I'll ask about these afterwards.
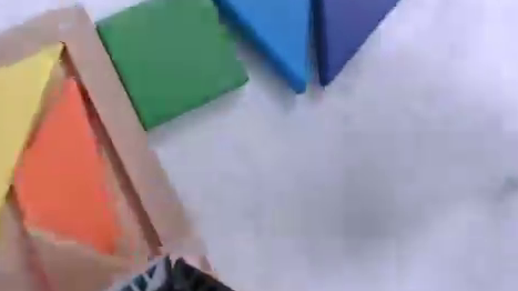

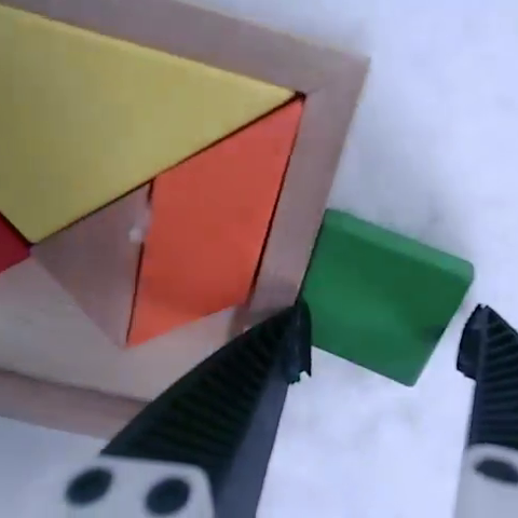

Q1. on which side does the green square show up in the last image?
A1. Right

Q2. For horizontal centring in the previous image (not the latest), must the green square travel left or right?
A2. Right

